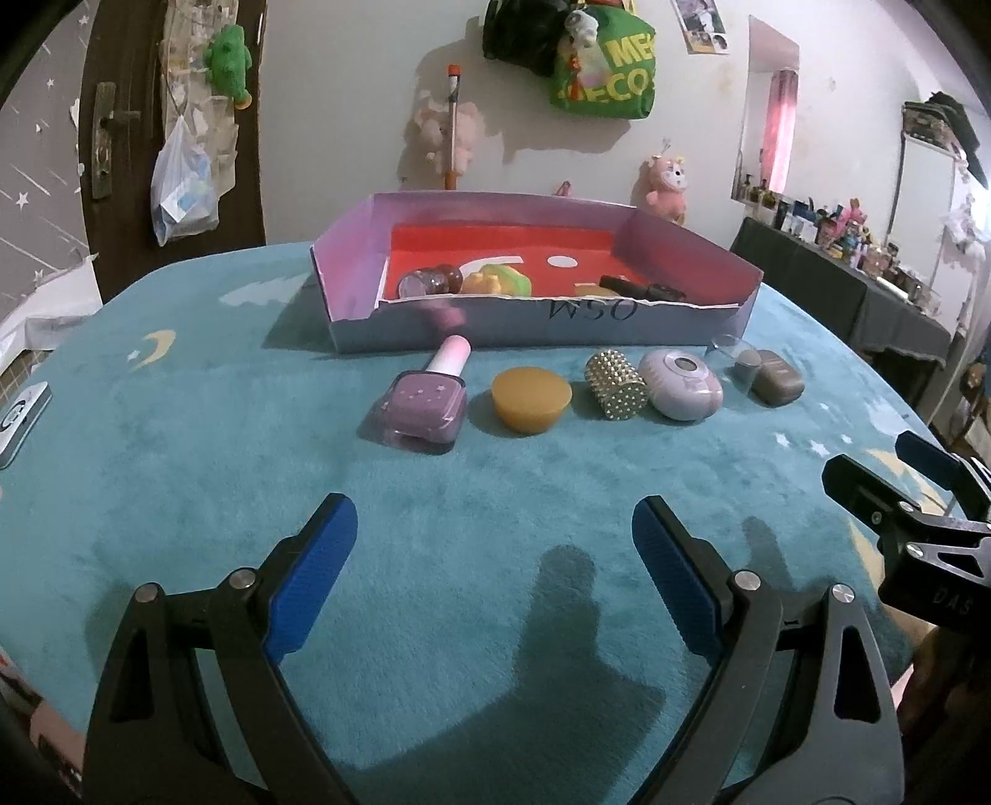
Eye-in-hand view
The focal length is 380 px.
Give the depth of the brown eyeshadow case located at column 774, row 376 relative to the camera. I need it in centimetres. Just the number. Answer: 20.8
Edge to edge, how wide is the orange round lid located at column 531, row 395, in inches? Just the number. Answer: 1.4
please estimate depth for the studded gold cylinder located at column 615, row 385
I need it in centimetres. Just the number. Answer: 18.0
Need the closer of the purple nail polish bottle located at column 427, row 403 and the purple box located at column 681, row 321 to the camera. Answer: purple nail polish bottle
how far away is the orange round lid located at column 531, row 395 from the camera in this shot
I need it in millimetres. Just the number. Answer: 177
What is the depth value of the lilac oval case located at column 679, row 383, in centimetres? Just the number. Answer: 18.4
